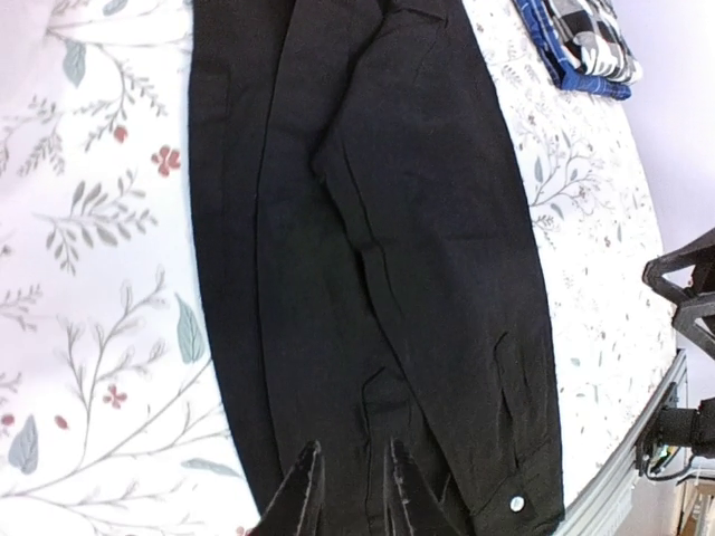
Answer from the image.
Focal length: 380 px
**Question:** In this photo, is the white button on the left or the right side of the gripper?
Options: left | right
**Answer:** right

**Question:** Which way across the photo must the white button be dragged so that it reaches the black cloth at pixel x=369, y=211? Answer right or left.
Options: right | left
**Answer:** left

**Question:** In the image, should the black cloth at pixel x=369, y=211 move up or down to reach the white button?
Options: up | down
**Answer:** down

